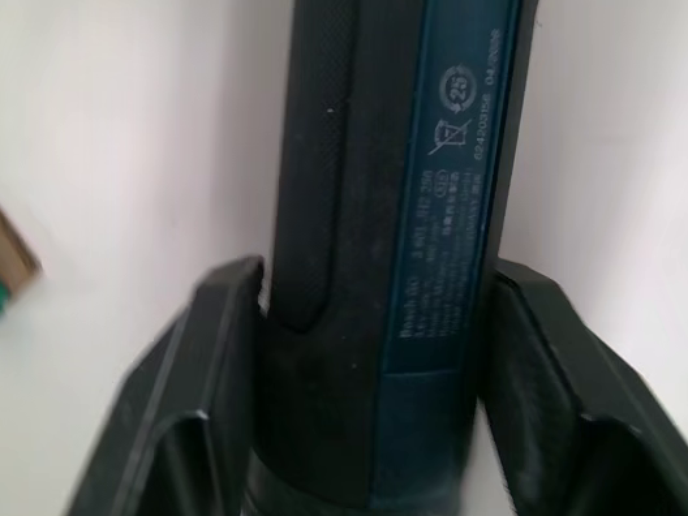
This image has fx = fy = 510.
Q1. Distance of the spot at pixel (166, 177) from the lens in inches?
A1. Roughly 4.2 inches from the viewpoint.

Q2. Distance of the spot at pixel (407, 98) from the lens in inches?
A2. Roughly 2.5 inches from the viewpoint.

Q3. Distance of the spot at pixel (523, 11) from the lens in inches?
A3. Roughly 2.6 inches from the viewpoint.

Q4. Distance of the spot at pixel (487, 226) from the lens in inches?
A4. Roughly 2.8 inches from the viewpoint.

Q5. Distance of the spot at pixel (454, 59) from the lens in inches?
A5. Roughly 2.5 inches from the viewpoint.

